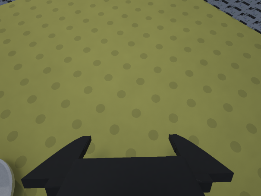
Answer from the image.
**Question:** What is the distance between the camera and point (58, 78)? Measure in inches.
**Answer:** Somewhere near 9.1 inches.

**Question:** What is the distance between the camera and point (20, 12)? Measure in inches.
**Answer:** Somewhere near 12.1 inches.

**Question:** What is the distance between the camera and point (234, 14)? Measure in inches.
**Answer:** Somewhere near 60.9 inches.

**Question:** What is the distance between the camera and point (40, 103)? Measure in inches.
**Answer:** Somewhere near 8.3 inches.

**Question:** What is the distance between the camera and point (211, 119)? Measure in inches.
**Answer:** Somewhere near 7.6 inches.

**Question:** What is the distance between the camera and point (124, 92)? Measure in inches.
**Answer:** Somewhere near 8.5 inches.

